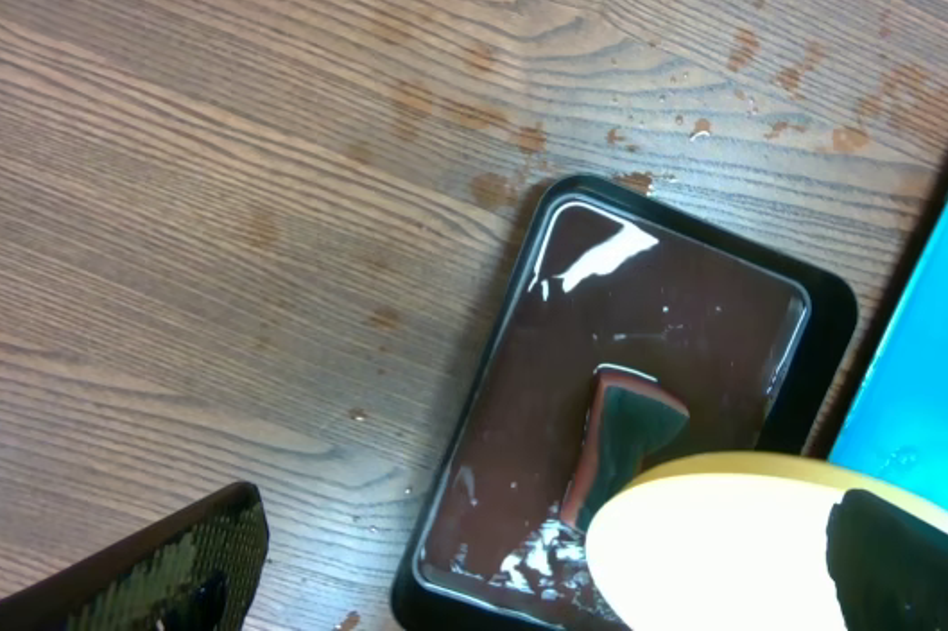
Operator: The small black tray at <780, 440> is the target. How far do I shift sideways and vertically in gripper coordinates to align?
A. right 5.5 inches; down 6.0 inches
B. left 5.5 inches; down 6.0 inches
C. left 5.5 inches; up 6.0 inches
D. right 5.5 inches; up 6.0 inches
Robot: A
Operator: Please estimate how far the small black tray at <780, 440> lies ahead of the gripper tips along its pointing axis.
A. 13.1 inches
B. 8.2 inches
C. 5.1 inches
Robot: B
